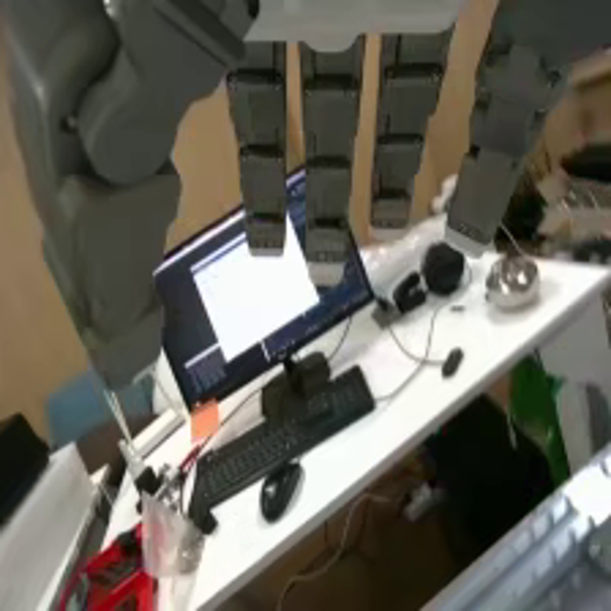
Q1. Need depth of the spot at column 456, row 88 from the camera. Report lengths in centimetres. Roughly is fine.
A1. 291

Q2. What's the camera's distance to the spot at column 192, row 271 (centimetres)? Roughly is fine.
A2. 95

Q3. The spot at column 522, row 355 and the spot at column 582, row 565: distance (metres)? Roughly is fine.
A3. 0.42

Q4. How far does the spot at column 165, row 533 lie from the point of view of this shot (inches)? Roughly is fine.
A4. 26

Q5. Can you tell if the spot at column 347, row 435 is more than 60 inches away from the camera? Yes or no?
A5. No.

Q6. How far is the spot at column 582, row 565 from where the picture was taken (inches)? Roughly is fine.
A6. 14

